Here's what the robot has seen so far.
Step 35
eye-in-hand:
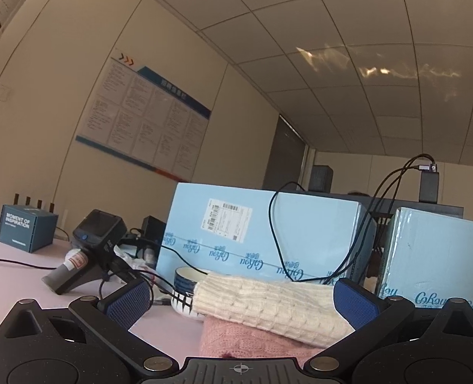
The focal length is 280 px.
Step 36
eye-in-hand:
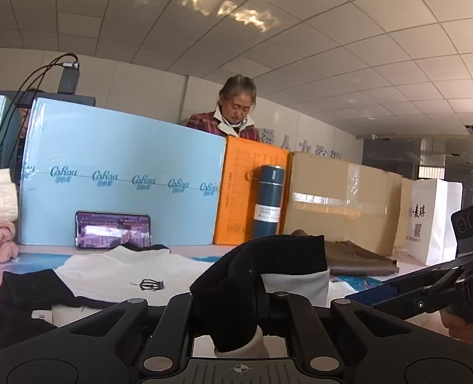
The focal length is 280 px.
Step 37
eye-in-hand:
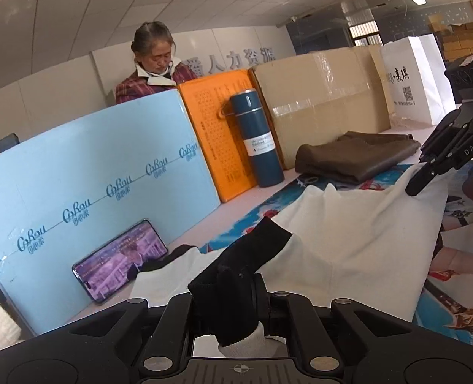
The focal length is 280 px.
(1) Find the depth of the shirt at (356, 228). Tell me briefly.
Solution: Looks like 12.7 inches.
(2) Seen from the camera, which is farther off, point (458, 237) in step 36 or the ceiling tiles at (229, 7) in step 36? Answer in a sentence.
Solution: The ceiling tiles at (229, 7) in step 36 is further away.
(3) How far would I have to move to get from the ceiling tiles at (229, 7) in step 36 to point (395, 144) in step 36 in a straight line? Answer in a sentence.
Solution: It's about 187.7 inches.
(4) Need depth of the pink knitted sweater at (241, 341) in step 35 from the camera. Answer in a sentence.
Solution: Its depth is about 11.1 inches.
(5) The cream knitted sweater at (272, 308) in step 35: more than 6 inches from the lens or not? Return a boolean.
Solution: True
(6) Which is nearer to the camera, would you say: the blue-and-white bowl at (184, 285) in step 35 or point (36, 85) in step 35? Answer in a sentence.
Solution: The blue-and-white bowl at (184, 285) in step 35 is closest.
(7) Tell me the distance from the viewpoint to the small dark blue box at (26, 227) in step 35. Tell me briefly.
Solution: 21.6 inches from the camera.
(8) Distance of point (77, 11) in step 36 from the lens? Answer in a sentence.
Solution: The depth is 91.3 inches.
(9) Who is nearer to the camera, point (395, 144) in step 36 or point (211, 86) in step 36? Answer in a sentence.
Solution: Point (211, 86) in step 36 is closest.
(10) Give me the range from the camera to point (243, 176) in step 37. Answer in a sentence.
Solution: It's 26.4 inches away.
